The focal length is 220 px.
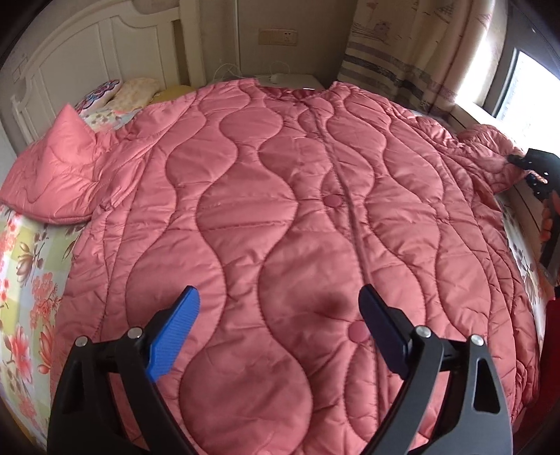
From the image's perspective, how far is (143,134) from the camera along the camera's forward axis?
0.736 ft

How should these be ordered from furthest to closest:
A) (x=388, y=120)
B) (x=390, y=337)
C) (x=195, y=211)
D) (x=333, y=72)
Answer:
(x=333, y=72), (x=388, y=120), (x=195, y=211), (x=390, y=337)

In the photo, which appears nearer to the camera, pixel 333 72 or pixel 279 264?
pixel 279 264

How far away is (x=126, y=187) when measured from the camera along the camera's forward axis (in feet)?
0.557

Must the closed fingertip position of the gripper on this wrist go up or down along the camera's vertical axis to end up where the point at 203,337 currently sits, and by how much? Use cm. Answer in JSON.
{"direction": "down", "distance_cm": 2.8}

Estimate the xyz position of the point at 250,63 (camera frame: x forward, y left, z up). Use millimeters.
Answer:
(770, 131, 766)

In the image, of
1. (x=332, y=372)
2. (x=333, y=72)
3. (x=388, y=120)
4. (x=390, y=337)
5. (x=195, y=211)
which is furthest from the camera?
(x=333, y=72)

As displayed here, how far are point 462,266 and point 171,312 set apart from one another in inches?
8.64

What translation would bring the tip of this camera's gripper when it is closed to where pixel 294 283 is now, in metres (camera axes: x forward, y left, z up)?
(0.001, -0.010, 0.002)

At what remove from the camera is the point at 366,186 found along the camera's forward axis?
0.602ft

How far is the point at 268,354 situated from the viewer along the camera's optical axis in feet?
0.353

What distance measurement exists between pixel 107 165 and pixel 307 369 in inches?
11.17

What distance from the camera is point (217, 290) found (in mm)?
127

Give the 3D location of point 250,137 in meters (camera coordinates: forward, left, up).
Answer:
(0.222, 0.031, 0.103)

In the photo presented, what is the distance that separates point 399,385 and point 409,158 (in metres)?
0.237

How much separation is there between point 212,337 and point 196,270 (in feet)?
0.151

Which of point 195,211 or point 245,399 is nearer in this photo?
point 245,399

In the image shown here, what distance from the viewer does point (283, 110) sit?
10.43 inches

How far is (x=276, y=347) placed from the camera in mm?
110

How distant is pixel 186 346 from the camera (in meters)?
0.106

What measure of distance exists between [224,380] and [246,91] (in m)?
0.371

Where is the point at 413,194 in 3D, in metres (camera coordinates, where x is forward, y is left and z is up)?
(0.183, -0.133, 0.036)

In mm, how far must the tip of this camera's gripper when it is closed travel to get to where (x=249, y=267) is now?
23

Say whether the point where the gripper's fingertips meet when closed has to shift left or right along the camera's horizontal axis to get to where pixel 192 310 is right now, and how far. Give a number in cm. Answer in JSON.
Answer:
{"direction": "left", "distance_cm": 4.6}

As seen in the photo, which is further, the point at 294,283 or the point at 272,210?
the point at 272,210

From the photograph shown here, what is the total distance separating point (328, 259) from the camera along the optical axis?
0.460 feet

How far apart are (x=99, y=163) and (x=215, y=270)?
226mm
